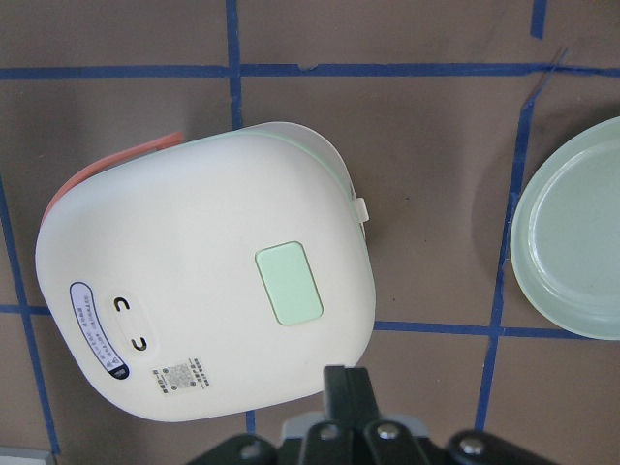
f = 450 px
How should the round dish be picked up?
Gently, by its rim
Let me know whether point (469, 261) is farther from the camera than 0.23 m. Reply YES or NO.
YES
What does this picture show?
A white rounded case with a pale green rectangle on it and a pale green round dish sit on a brown surface marked with blue tape lines, with a dark gripper at the bottom edge.
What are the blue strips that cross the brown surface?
Strips of tape
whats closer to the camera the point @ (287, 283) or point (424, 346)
The point @ (287, 283)
